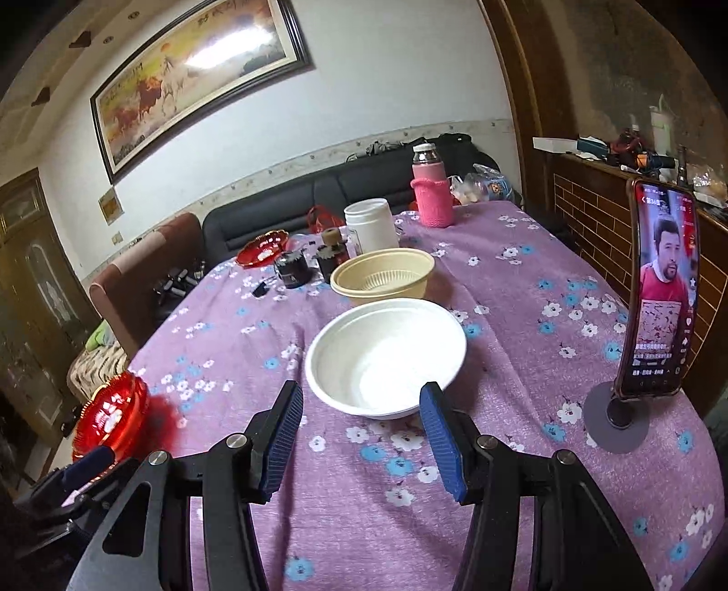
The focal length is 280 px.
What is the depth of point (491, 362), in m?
0.266
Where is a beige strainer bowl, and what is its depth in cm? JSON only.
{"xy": [382, 275], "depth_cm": 44.5}
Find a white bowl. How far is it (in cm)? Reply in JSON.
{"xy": [387, 357], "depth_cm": 30.7}
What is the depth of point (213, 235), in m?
1.573
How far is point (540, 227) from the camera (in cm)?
45.2
